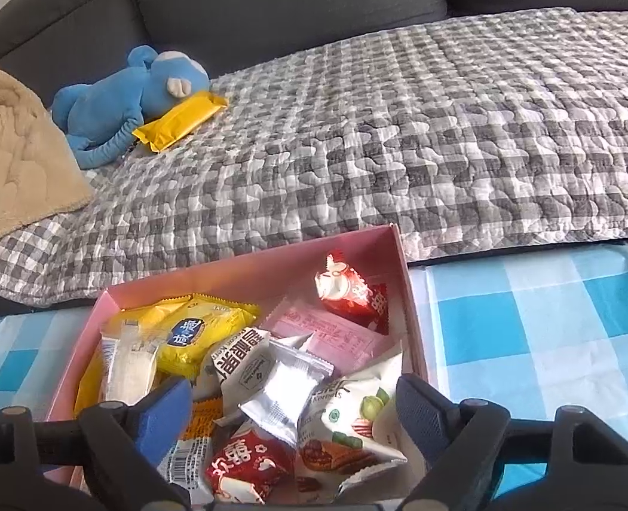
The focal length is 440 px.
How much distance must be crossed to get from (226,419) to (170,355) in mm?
64

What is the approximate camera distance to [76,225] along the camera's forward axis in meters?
0.485

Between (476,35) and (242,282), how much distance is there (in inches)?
19.68

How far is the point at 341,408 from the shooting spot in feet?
0.670

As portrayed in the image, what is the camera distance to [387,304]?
0.960ft

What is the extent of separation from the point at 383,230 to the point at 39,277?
0.415 meters

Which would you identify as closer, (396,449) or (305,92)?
(396,449)

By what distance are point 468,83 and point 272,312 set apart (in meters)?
0.292

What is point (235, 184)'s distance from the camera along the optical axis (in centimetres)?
39.6

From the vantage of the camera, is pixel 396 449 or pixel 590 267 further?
pixel 590 267

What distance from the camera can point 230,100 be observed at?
0.622 m

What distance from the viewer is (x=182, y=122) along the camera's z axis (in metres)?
0.559

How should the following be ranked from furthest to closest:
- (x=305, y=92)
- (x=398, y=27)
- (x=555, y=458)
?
(x=398, y=27) > (x=305, y=92) > (x=555, y=458)

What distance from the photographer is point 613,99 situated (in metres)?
0.319

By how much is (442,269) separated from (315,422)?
173mm

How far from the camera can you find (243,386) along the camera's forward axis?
0.240 meters

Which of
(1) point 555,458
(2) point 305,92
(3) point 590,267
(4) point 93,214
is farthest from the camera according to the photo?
(2) point 305,92

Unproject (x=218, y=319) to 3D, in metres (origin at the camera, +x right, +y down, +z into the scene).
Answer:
(-0.068, 0.045, 0.310)

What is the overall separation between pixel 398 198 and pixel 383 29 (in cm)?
50.3

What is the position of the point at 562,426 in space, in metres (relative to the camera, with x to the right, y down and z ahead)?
(0.051, 0.034, 0.076)

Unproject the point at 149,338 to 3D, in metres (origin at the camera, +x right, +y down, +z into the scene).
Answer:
(-0.109, 0.055, 0.278)

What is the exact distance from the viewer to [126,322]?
27.5 centimetres

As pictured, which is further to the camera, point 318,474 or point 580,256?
point 580,256
